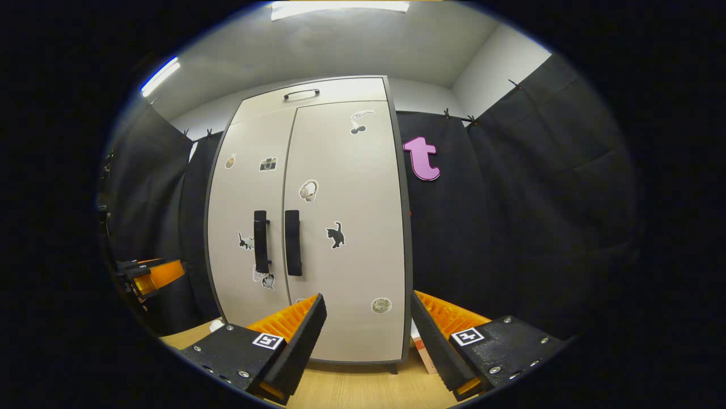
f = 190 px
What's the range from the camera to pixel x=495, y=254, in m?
~0.711 m
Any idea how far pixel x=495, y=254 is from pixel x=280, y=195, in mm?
~960 mm
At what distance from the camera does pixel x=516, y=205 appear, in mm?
~626 mm
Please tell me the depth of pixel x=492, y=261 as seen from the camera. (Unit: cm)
~72.0 cm
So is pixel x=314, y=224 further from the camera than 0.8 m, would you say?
no
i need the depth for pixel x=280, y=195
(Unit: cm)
~36.5 cm
